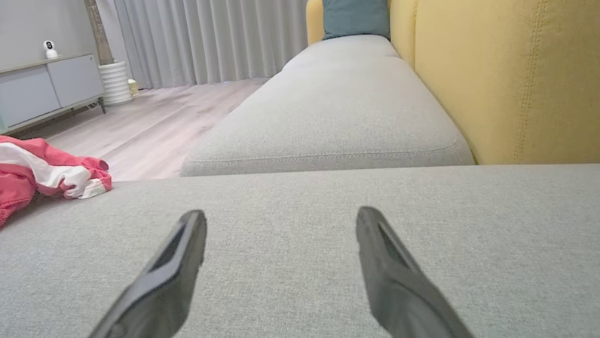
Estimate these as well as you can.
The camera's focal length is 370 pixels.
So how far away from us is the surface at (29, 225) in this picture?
42.2cm
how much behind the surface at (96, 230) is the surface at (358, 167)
27.3cm
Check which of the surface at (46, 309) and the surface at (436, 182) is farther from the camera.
the surface at (436, 182)
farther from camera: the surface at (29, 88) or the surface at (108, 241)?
the surface at (29, 88)
